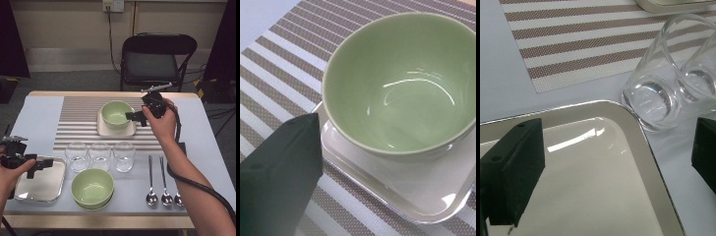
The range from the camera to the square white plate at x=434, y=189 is 21.1 cm.
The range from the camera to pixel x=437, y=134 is 23.0 cm.
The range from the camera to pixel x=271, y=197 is 7.0 cm.
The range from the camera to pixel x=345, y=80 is 22.5 cm.
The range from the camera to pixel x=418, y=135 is 23.6 cm.
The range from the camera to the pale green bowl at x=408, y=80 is 24.7 cm.
